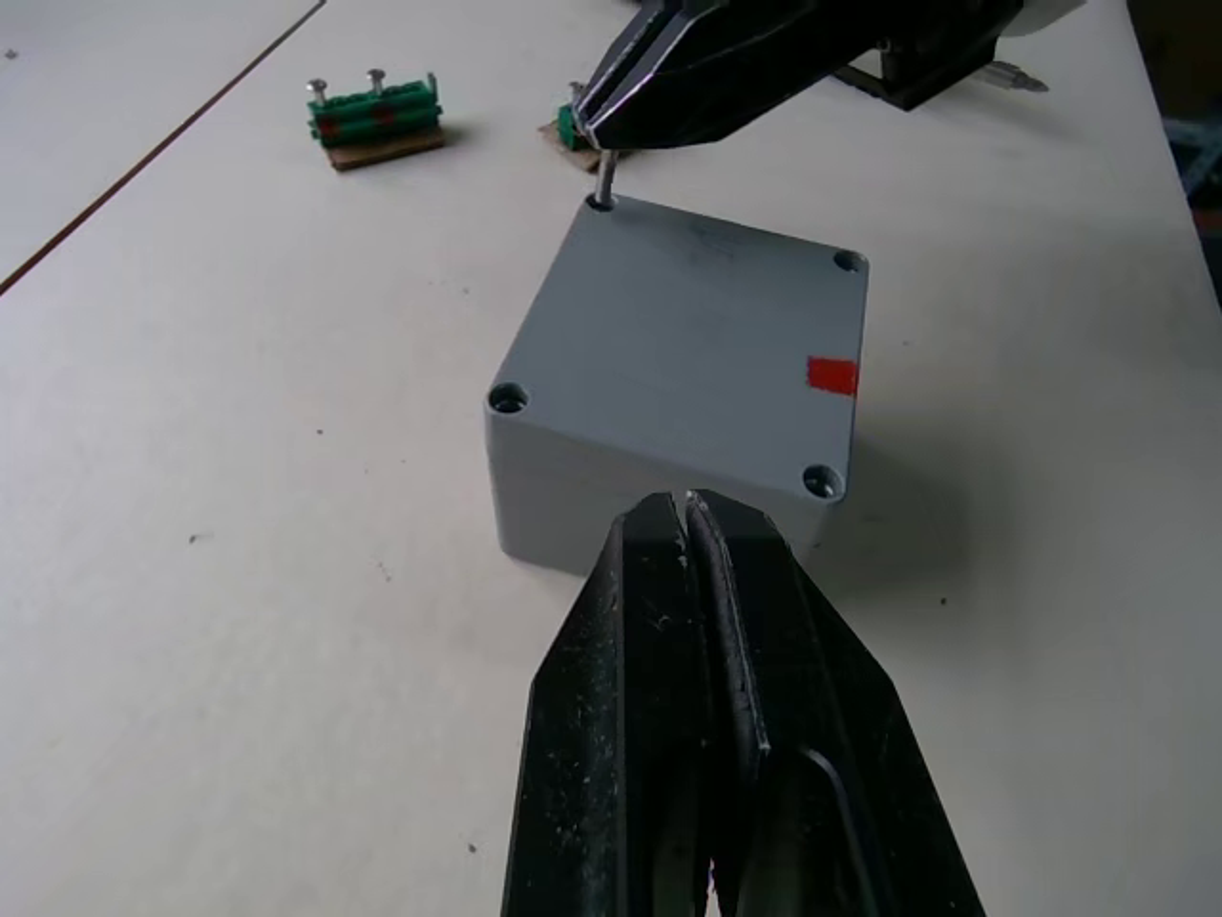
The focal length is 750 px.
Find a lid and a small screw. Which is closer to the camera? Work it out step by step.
Lid: pixel (686, 335), depth ~ 15.9 cm
Small screw: pixel (600, 188), depth ~ 17.9 cm
Compare the depths: 15.9 < 17.9
Closer to the camera: lid
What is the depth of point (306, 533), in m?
0.19
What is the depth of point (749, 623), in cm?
6.7
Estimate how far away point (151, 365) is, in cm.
21.6
